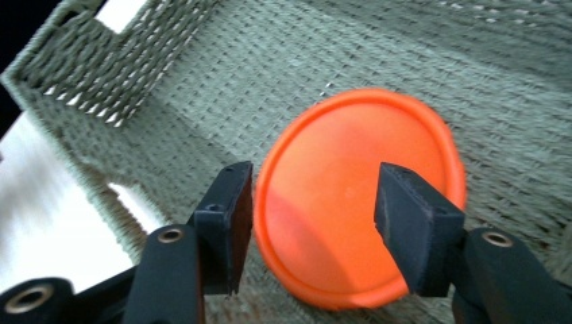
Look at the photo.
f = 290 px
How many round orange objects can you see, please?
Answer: Just one
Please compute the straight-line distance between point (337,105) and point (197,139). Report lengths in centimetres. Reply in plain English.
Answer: distance from point (337,105) to point (197,139) is roughly 15.0 cm
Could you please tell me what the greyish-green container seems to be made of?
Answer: Woven strands
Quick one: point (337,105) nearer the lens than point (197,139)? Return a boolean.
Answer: True
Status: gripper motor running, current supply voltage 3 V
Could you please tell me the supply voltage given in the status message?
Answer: 3 V
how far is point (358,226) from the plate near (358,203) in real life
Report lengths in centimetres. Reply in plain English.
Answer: From the plate near (358,203) to point (358,226) it is 1.5 cm.
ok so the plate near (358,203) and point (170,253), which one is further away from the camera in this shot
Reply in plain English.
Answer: Comparing point (170,253) and the plate near (358,203), the more distant object is the plate near (358,203).
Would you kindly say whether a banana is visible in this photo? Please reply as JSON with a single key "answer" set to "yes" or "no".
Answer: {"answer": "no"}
